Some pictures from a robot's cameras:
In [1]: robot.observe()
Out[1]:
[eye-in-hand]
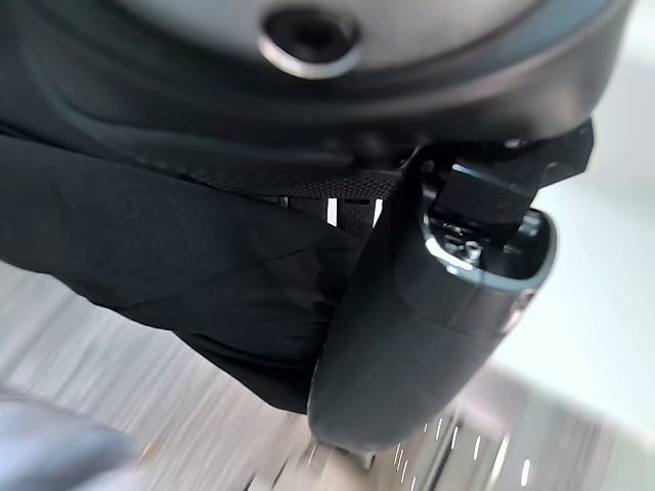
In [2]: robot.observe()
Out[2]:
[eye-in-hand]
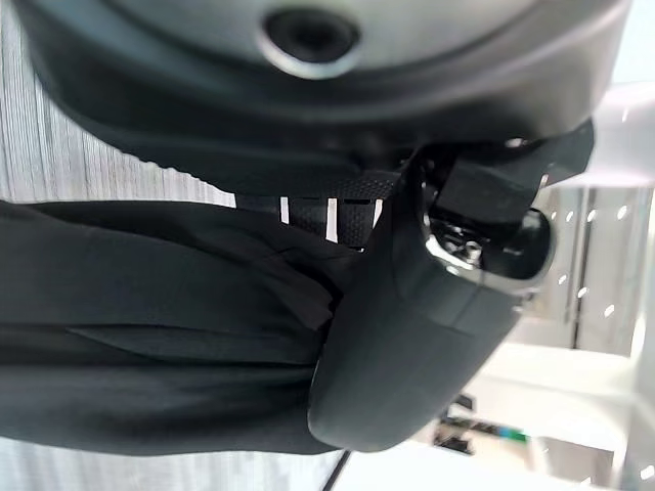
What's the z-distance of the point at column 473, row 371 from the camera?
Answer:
Estimated at 0.078 m.
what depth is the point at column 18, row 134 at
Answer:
Somewhere near 0.582 m.
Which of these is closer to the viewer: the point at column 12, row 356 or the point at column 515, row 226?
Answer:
Going with the point at column 515, row 226.
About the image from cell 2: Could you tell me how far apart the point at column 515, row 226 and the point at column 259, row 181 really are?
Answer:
roughly 0.063 m
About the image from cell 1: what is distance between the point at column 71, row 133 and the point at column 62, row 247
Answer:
Just about 0.039 m.
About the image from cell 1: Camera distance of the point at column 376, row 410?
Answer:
About 0.089 m from the camera.
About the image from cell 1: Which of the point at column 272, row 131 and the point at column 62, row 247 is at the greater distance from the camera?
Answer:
The point at column 62, row 247 is the farther one.
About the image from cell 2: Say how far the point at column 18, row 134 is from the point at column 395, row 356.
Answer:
The distance is about 0.849 m.
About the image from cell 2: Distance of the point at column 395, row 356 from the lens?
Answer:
It's about 0.076 m away.
